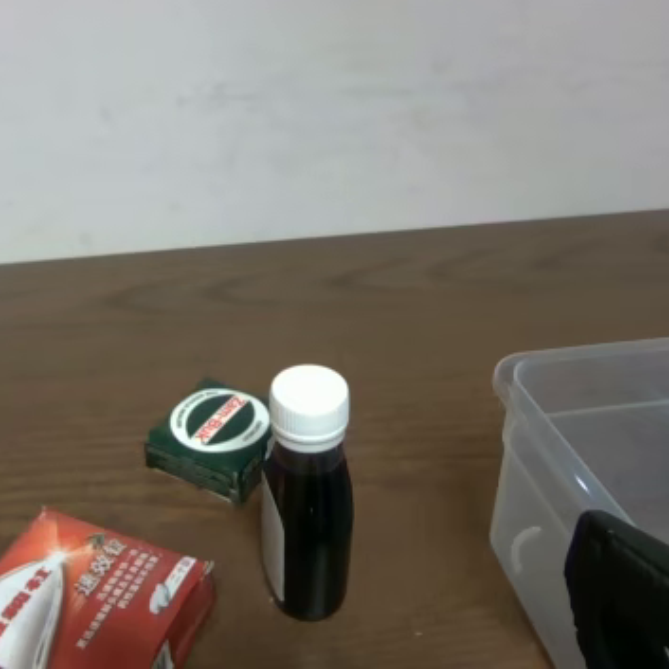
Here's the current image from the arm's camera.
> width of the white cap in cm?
2.8 centimetres
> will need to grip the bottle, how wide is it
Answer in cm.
3.6 centimetres
